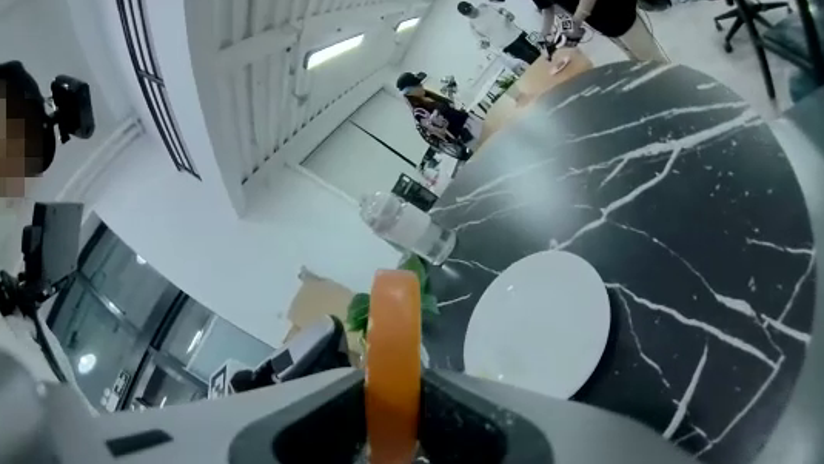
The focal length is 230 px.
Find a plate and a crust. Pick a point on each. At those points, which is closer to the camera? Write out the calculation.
Plate: at (539, 321), depth ≈ 17.9 cm
Crust: at (395, 358), depth ≈ 9.0 cm
Comparison: 9.0 < 17.9
Closer to the camera: crust
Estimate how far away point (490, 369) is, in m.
0.197
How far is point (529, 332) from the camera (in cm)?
18.4
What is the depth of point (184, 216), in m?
2.558
